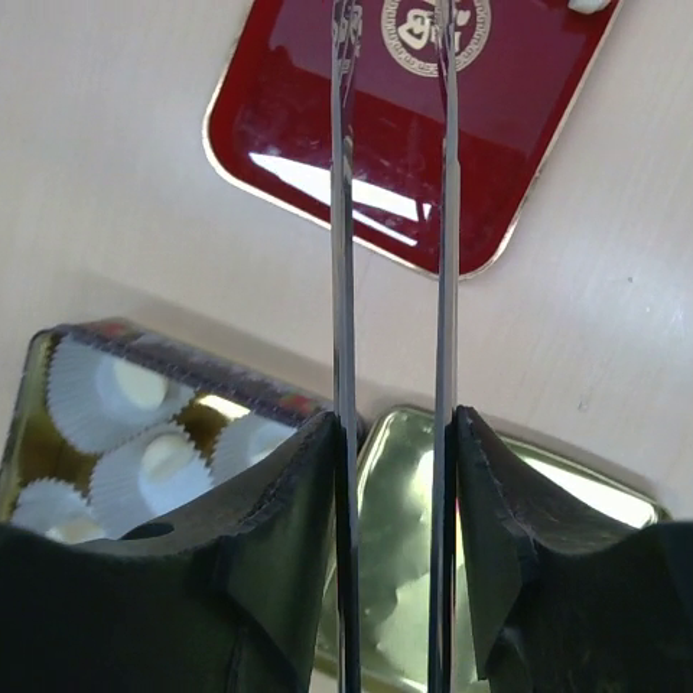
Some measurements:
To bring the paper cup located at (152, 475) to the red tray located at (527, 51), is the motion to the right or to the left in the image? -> right
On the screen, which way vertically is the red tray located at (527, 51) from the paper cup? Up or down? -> up
